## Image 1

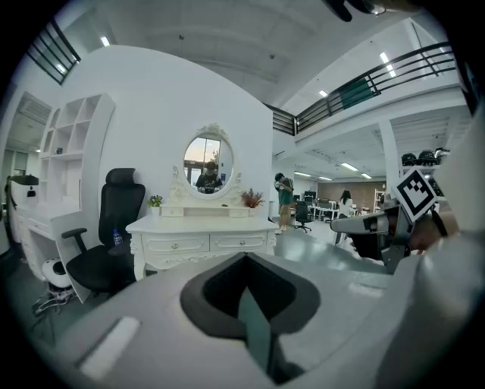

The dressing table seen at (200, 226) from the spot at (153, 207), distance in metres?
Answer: 0.47 m
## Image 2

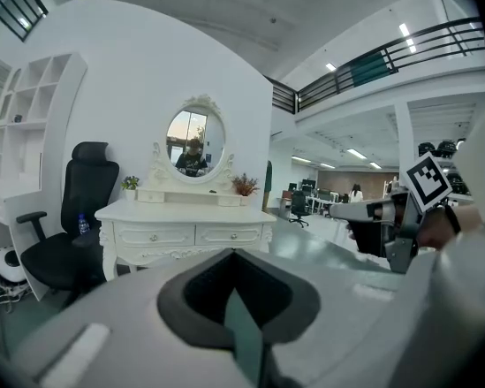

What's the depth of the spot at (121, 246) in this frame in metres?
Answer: 0.46 m
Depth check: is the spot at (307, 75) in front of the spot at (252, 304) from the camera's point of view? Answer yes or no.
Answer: no
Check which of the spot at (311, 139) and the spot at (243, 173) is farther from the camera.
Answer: the spot at (311, 139)
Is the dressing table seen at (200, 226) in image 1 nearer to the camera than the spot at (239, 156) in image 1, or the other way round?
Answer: the dressing table seen at (200, 226) in image 1
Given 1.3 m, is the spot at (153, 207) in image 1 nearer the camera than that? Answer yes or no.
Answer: yes
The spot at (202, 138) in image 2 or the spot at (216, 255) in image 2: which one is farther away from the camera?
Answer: the spot at (202, 138) in image 2
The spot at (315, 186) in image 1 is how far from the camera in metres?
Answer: 5.20 m
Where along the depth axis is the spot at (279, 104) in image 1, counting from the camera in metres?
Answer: 3.49 m
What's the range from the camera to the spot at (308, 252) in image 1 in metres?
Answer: 2.03 m
